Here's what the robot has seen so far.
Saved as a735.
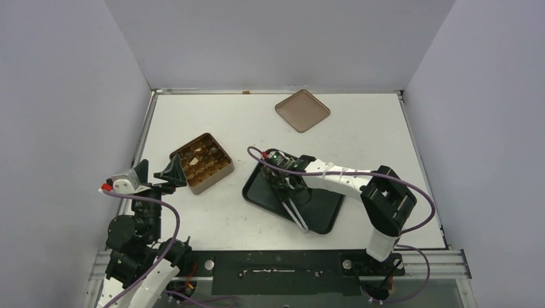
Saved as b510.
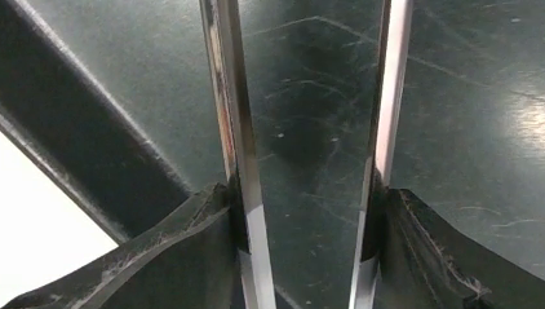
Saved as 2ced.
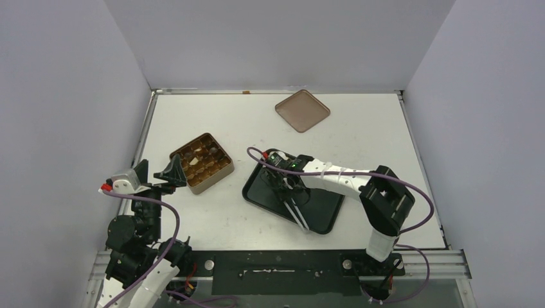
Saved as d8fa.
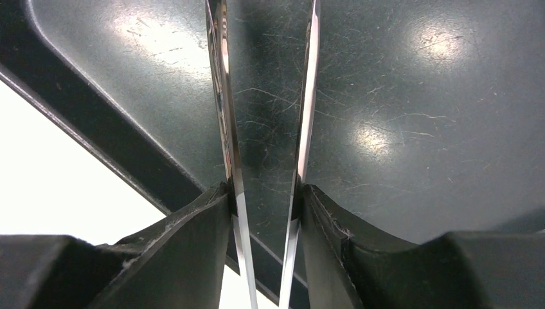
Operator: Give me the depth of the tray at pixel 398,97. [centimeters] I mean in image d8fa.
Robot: ~15.3 centimeters
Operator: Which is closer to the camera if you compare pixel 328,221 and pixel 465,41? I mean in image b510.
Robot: pixel 465,41
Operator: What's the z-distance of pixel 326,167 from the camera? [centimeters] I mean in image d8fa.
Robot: ~17.8 centimeters
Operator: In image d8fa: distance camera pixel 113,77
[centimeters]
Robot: ~14.8 centimeters
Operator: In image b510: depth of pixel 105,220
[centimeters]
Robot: ~17.0 centimeters
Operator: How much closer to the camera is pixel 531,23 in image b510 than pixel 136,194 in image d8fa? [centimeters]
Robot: 4.7 centimeters
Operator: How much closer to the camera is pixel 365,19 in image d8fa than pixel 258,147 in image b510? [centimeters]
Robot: 4.4 centimeters
